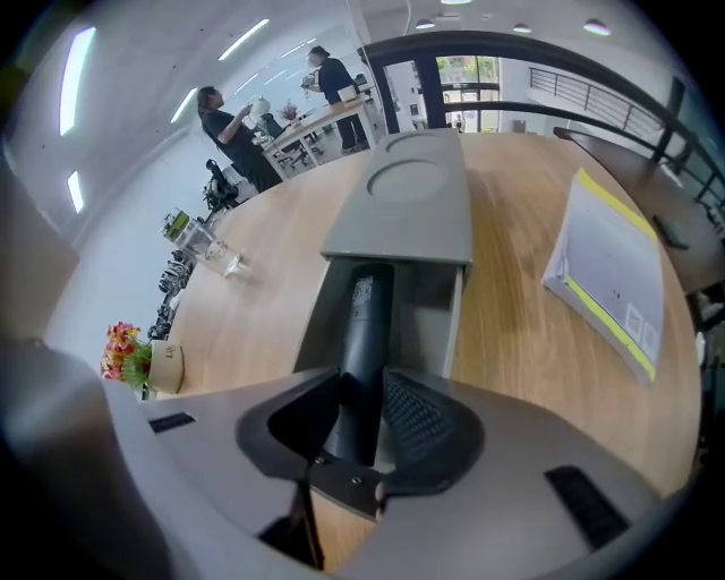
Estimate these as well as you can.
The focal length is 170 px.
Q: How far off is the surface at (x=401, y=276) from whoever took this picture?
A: 171mm
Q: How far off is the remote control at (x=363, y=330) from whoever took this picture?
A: 110mm
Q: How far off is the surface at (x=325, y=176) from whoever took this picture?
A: 365mm
